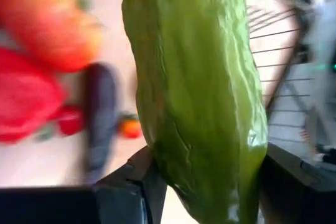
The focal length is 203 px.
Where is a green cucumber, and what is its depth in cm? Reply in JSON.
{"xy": [192, 93], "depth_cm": 6.6}
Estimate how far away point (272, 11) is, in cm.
48.7
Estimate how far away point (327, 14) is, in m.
2.54
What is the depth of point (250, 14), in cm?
43.9
